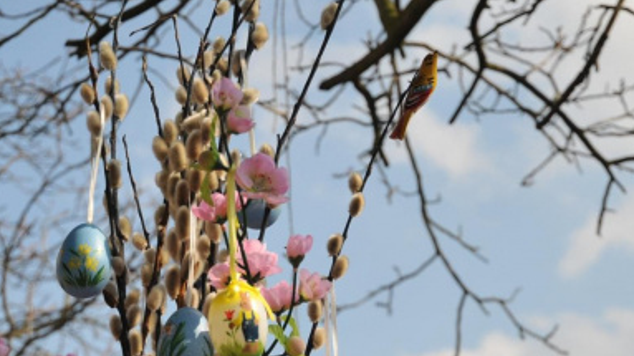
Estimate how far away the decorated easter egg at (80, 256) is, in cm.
110.3
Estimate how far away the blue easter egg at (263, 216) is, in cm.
119.0
